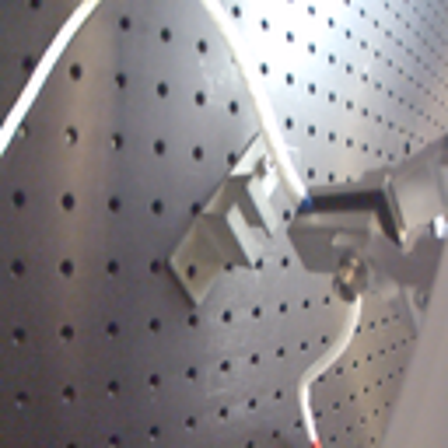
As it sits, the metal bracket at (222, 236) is 2.9cm tall.
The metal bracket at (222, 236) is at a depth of 20.8cm.
